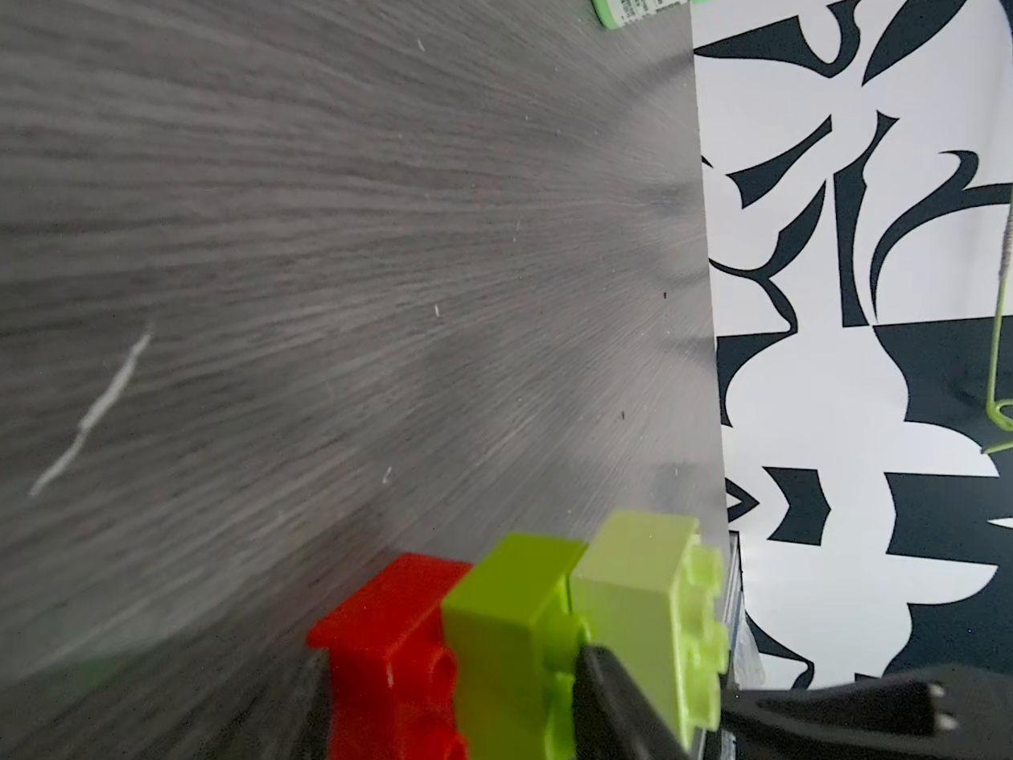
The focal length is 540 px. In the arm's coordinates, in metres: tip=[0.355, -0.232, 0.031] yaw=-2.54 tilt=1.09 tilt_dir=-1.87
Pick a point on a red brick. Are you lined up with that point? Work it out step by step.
Red brick: at (388, 691)
Where the gripper would land if it went straight down: (430, 688)
Error right in the picture ≈ -0.014 m
Error up in the picture ≈ 0.005 m
Picture right, in the arm's axes = (cos(yaw), sin(yaw)) = (cos(-2.54), sin(-2.54)) = (-0.824, -0.566)
Picture up, in the arm's axes = (-sin(yaw), cos(yaw)) = (0.566, -0.824)
Move = error right × picture right + error up × picture up = -0.014 × (-0.824, -0.566) + 0.005 × (0.566, -0.824) = (0.014, 0.004) m
New position = tip + move = (0.355, -0.232) + (0.014, 0.004) = (0.369, -0.228) m
Length of the move = √(0.014² + 0.004²) = 0.015 m
Lined up (within 0.02 m)? 0.015 < 0.02, so yes
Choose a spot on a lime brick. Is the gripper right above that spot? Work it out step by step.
Lime brick: at (513, 648)
Where the gripper would land if it went straight down: (430, 688)
Error right in the picture ≈ -0.001 m
Error up in the picture ≈ 0.011 m
Picture right, in the arm's axes = (cos(yaw), sin(yaw)) = (cos(-2.54), sin(-2.54)) = (-0.824, -0.566)
Picture up, in the arm's axes = (-sin(yaw), cos(yaw)) = (0.566, -0.824)
Move = error right × picture right + error up × picture up = -0.001 × (-0.824, -0.566) + 0.011 × (0.566, -0.824) = (0.007, -0.008) m
New position = tip + move = (0.355, -0.232) + (0.007, -0.008) = (0.362, -0.240) m
Length of the move = √(0.007² + (-0.008)²) = 0.011 m
Lined up (within 0.02 m)? 0.011 < 0.02, so yes
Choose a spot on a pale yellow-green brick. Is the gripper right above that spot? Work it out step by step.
Pale yellow-green brick: at (645, 606)
Where the gripper would land if it went straight down: (430, 688)
Error right in the picture ≈ 0.012 m
Error up in the picture ≈ 0.016 m
Picture right, in the arm's axes = (cos(yaw), sin(yaw)) = (cos(-2.54), sin(-2.54)) = (-0.824, -0.566)
Picture up, in the arm's axes = (-sin(yaw), cos(yaw)) = (0.566, -0.824)
Move = error right × picture right + error up × picture up = 0.012 × (-0.824, -0.566) + 0.016 × (0.566, -0.824) = (-0.001, -0.020) m
New position = tip + move = (0.355, -0.232) + (-0.001, -0.020) = (0.354, -0.252) m
Length of the move = √((-0.001)² + (-0.020)²) = 0.02002 m
Lined up (within 0.02 m)? 0.02002 ≥ 0.02, so no
